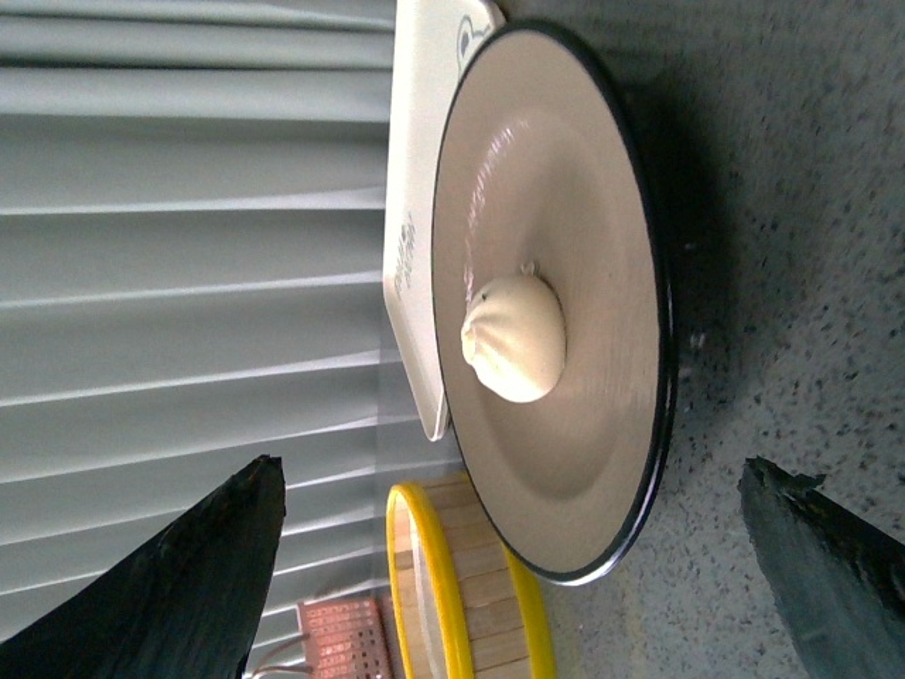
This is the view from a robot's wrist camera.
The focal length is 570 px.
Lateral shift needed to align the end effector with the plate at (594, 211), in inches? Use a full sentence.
The left-right offset of the plate at (594, 211) with respect to the end effector is 1.8 inches to the right.
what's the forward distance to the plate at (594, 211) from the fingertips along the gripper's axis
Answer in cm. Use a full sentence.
To be level with the plate at (594, 211), the gripper must still advance 13.3 centimetres.
